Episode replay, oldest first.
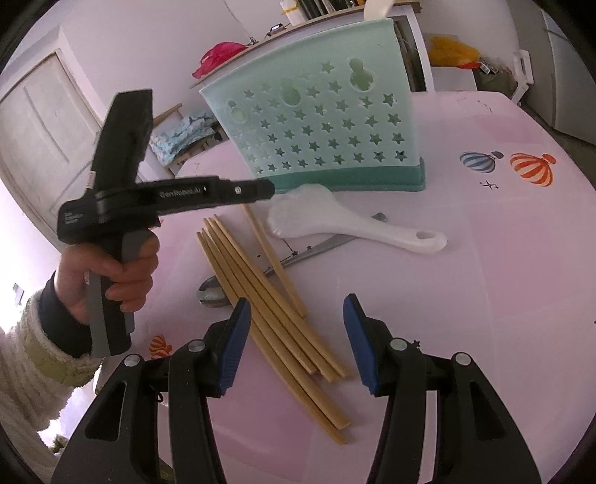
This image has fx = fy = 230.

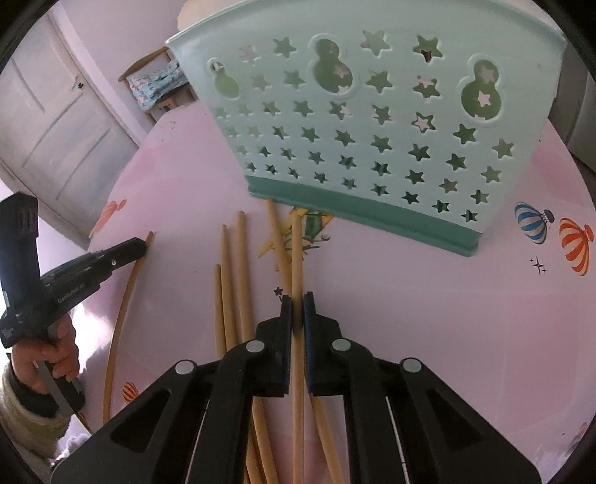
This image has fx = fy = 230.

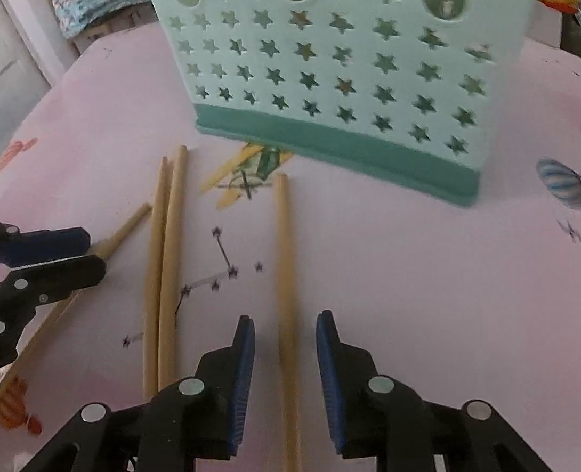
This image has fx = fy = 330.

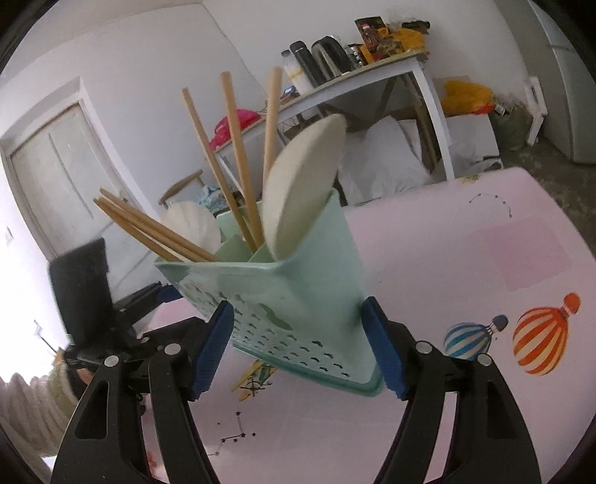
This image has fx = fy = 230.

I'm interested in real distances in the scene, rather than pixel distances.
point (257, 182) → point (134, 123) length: 122 cm
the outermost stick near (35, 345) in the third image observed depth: 14 cm
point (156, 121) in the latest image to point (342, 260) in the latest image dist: 190 cm
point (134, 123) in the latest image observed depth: 120 cm
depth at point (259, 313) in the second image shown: 14 cm
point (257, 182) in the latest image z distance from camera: 202 cm
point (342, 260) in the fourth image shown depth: 10 cm
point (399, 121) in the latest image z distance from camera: 107 cm
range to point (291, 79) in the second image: 8 cm
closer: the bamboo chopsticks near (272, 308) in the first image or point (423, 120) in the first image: the bamboo chopsticks near (272, 308) in the first image
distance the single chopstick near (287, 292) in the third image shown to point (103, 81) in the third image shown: 34 cm
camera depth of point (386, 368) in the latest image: 8 cm
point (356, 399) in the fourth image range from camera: 14 cm
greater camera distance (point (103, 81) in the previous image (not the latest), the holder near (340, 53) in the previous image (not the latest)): point (103, 81) in the previous image (not the latest)
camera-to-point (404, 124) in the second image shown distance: 8 cm
